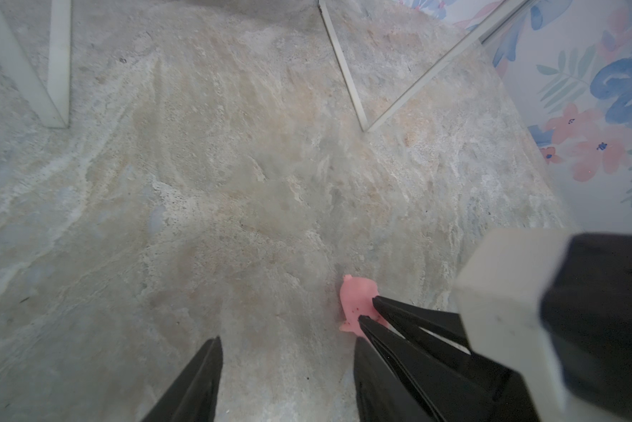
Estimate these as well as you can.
[request] What distance lies between the small pink pig and the tips of the gripper?
[reply] Approx. 4.6 inches.
